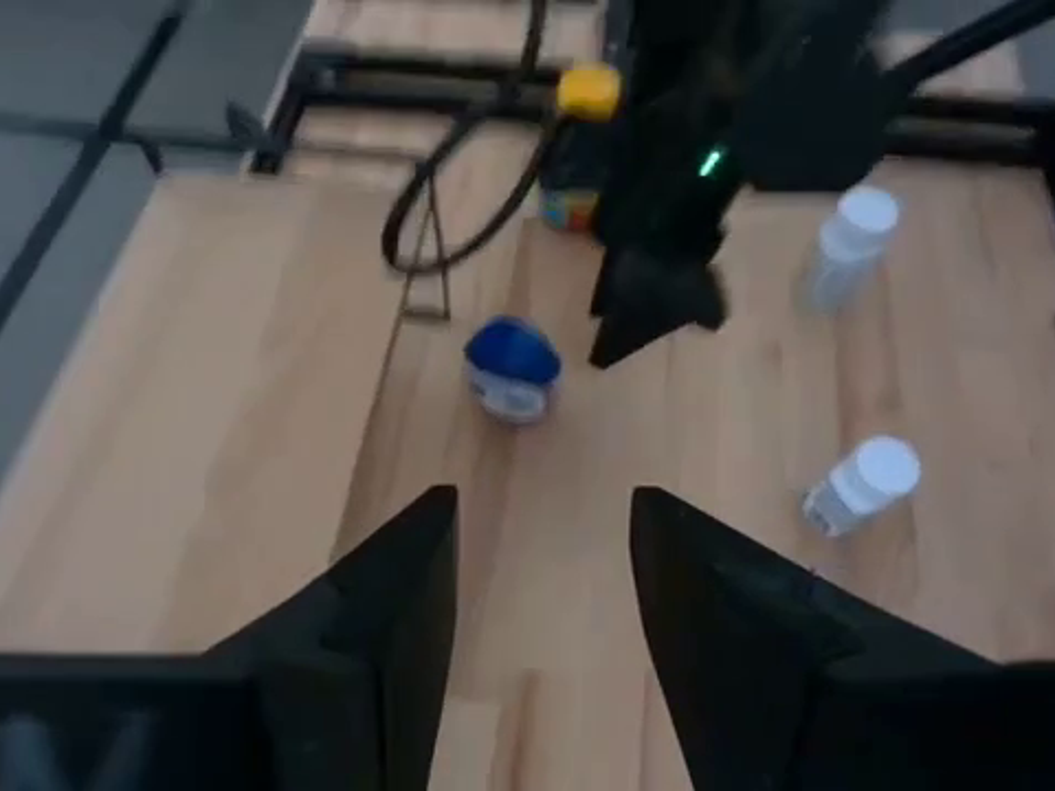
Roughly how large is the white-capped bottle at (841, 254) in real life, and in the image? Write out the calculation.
Actual span ~ 10.2 cm
Opposite edges: (809, 302), (884, 194)
Span in the image = sqrt((884 - 809)**2 + (302 - 194)**2) = 131 px
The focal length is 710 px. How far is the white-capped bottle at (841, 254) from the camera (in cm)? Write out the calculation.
Depth = focal length * actual span / span in the image = 710 * 10.2 / 131 = 55.3 cm
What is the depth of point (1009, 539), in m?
0.51
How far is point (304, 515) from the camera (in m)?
0.38
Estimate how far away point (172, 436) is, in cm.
40.6
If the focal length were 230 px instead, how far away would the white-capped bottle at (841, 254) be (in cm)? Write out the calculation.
Depth = focal length * actual span / span in the image = 230 * 10.2 / 131 = 17.9 cm
